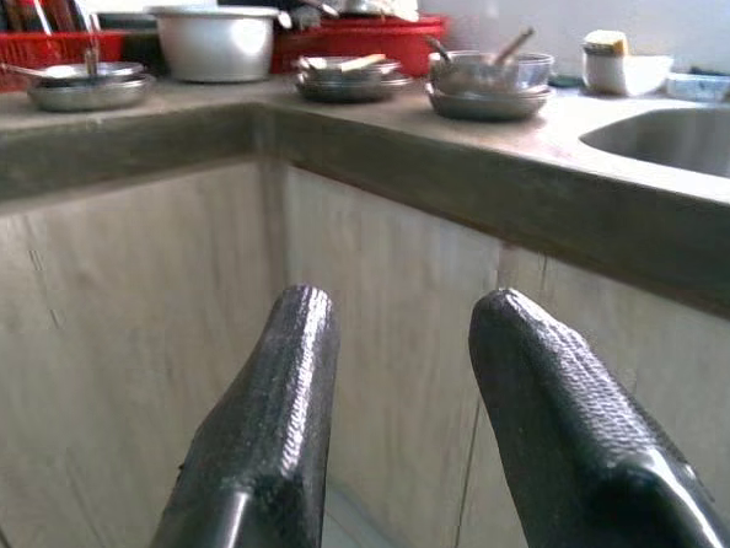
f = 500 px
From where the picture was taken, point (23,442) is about 0.678 m away.
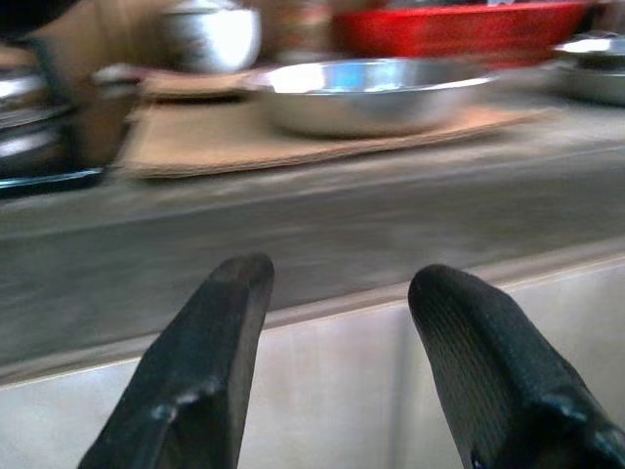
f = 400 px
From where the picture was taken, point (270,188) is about 0.213 m away.
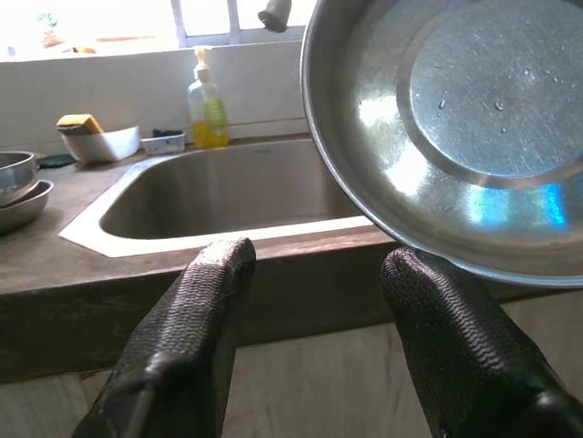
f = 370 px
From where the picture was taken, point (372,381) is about 0.374 m away.
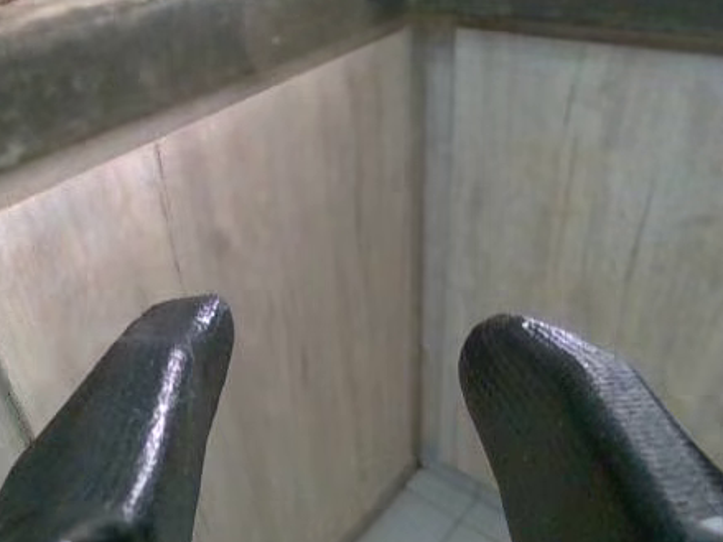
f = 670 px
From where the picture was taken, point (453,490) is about 1.054 m away.
